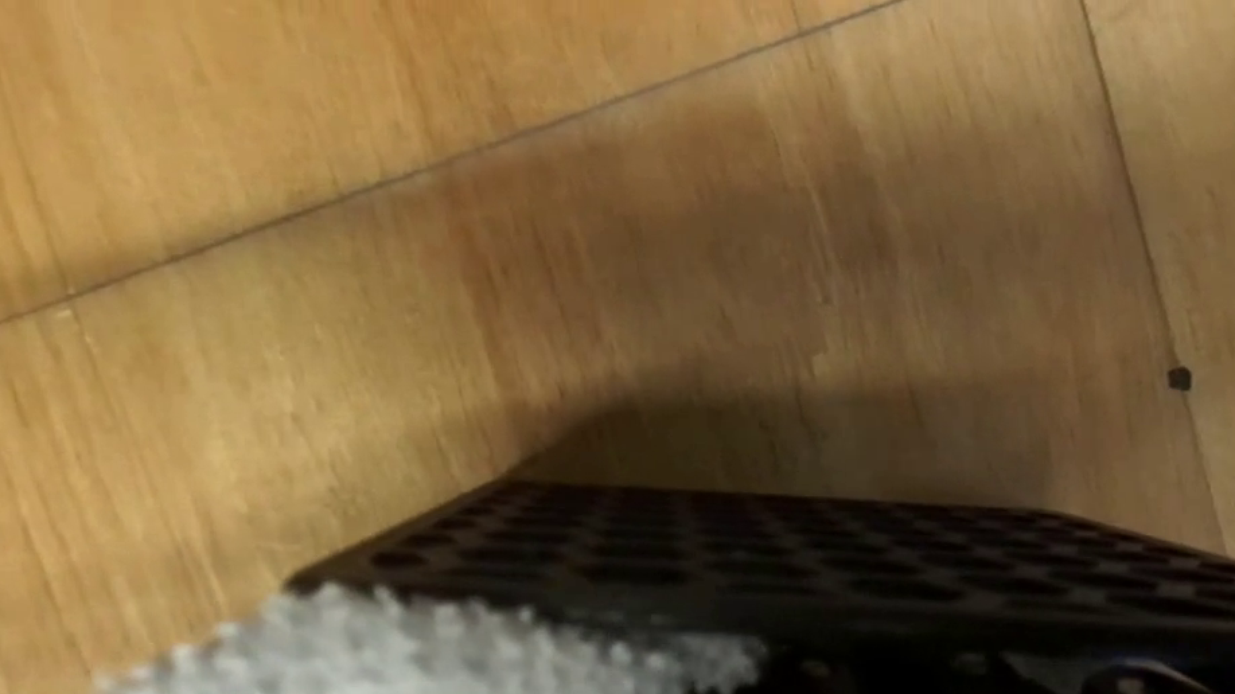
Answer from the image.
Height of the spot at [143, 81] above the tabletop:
0 mm
